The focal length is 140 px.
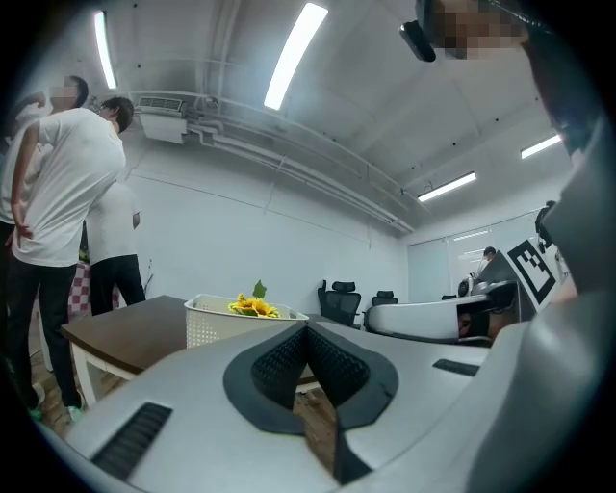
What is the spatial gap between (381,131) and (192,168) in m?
3.202

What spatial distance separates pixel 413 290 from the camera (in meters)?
3.028

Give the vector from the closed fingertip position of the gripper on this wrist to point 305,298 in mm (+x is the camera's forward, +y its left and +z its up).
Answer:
(2115, 29, -773)

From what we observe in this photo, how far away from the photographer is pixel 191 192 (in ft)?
5.853

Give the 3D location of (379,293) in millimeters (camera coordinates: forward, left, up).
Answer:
(2662, -1450, -928)

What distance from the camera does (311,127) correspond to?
7.339ft

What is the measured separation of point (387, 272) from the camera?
319.1 cm

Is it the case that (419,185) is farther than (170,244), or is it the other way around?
(419,185)

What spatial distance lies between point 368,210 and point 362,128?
5.133ft

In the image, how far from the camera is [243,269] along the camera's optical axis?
6.370 feet

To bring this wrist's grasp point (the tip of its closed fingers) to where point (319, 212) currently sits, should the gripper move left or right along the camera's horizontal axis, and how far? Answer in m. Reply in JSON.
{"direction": "right", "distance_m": 0.220}

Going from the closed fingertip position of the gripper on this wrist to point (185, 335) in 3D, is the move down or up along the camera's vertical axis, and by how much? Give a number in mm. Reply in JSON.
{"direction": "down", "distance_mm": 244}

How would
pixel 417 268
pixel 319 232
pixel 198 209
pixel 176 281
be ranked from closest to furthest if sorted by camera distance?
pixel 176 281, pixel 198 209, pixel 319 232, pixel 417 268

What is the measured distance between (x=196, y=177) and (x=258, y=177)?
101.1 cm

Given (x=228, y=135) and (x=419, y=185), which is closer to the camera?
(x=228, y=135)

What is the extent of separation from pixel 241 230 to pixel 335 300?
167.3 centimetres

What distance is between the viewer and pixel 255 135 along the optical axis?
7.120 feet

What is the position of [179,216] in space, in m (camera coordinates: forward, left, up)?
(1.664, 1.811, 0.436)

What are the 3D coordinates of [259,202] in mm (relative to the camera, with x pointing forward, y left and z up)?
(2232, 765, 711)

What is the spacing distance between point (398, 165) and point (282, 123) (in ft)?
8.184

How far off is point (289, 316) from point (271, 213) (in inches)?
78.48

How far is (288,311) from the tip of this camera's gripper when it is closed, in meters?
0.493

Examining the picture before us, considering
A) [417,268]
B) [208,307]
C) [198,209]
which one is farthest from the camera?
[417,268]

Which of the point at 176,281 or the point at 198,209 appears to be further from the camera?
the point at 198,209

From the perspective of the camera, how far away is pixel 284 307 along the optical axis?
1.896 feet

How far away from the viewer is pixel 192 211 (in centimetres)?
175.7

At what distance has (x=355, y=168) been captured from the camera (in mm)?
2959
